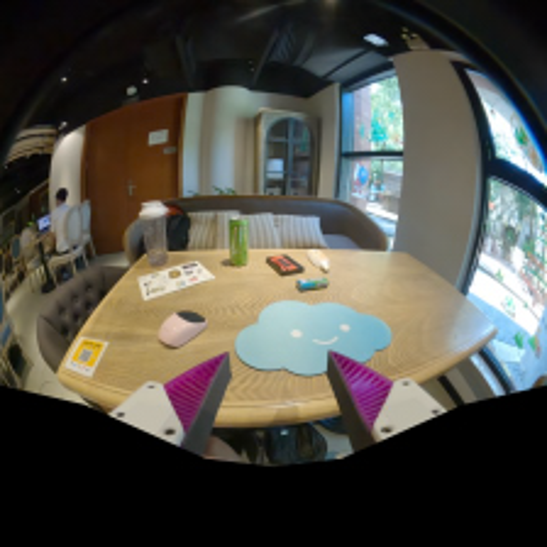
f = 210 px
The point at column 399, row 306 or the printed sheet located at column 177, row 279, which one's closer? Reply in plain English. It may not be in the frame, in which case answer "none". That's the point at column 399, row 306.
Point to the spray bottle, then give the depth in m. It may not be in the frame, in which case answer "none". none
